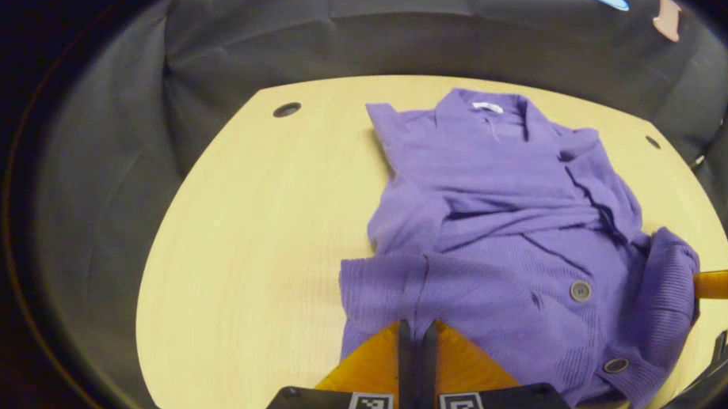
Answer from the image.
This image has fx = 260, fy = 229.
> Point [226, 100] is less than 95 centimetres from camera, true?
Yes.
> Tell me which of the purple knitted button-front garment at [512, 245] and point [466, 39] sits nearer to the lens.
The purple knitted button-front garment at [512, 245].
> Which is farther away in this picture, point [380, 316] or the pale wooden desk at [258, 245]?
The pale wooden desk at [258, 245].
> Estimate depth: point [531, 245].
Around 19.8 centimetres.
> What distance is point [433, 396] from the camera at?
Around 6.2 centimetres.
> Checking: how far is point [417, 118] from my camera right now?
Around 36.6 centimetres.
